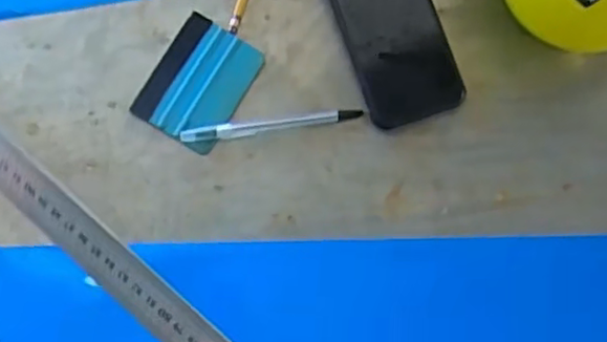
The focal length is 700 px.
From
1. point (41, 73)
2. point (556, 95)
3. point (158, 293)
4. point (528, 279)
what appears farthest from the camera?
point (528, 279)

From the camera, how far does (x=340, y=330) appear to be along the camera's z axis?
95.0 centimetres

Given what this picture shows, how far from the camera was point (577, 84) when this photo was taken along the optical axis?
616mm

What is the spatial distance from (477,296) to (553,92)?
378 millimetres

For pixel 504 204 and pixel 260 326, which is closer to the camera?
pixel 504 204

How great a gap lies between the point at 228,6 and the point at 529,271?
521mm

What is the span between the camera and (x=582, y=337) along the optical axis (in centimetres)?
84.6

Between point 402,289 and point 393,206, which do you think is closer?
point 393,206

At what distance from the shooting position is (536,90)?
0.609 metres

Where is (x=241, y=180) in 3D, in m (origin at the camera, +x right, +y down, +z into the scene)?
(-0.050, 0.008, 0.553)

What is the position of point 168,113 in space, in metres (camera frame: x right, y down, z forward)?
(-0.107, -0.045, 0.547)

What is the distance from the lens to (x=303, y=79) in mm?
576

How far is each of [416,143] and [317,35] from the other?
121 mm

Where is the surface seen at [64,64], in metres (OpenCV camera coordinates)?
(-0.190, -0.085, 0.543)

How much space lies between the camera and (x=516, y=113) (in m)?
0.601

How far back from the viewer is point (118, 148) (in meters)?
0.540

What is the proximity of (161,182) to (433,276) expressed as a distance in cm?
49.4

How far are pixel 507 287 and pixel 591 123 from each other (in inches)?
13.26

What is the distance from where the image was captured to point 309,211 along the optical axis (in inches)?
21.85

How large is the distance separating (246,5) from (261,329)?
0.513m

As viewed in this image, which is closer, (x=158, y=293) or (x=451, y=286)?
(x=158, y=293)

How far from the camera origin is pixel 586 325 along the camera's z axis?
0.843m

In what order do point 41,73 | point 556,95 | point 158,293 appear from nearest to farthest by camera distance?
1. point 158,293
2. point 41,73
3. point 556,95
